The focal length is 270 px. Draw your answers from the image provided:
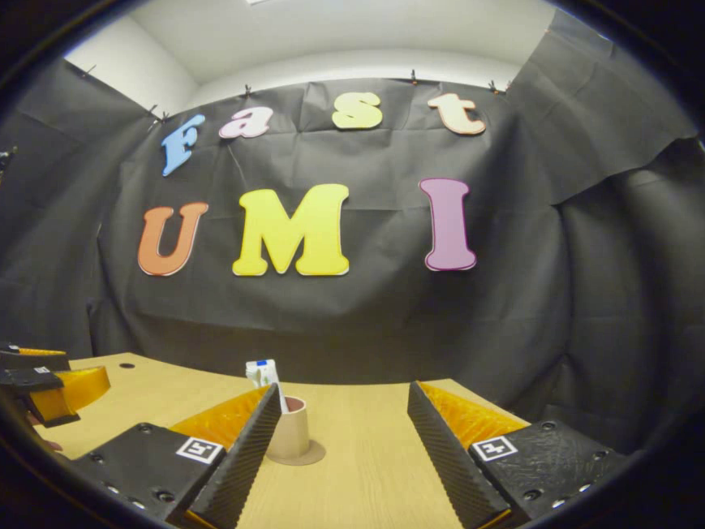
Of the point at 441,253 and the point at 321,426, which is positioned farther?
the point at 441,253

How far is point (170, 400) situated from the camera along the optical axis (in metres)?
0.402

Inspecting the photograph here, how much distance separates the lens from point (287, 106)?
3.060 feet

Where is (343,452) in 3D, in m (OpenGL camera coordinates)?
(-0.012, -0.331, -0.305)

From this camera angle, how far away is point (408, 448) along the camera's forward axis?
309mm

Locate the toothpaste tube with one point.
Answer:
[262, 372]

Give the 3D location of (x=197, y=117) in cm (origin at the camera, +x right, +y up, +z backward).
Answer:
(-81.8, 90.7, -99.1)

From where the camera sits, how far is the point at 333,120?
889mm

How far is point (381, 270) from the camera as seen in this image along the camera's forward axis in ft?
2.262

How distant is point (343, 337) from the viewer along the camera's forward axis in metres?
0.669

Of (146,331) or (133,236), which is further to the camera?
(133,236)

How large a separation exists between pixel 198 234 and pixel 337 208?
0.501 m

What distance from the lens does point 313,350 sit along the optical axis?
2.193ft

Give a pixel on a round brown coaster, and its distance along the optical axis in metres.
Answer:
(304, 458), 0.281 metres

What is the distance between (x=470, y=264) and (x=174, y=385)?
34.73 inches

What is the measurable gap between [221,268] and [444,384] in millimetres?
762

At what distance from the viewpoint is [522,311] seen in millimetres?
627

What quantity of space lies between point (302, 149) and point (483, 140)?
673 millimetres

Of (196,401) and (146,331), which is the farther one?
(146,331)
